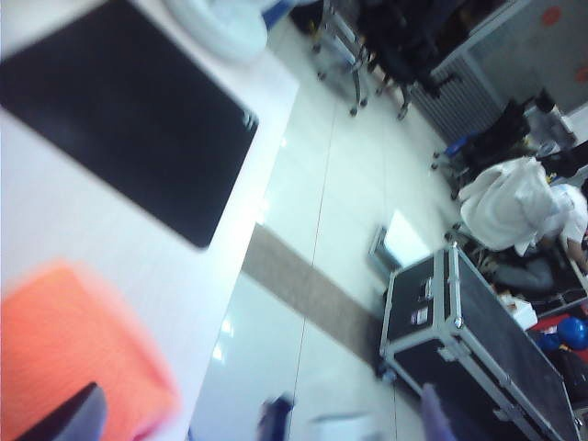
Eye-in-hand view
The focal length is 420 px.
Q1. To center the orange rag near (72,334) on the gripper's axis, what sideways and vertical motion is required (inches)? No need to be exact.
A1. 7 inches to the left, then 7 inches down

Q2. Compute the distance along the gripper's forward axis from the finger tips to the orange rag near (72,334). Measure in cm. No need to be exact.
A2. approximately 19 centimetres

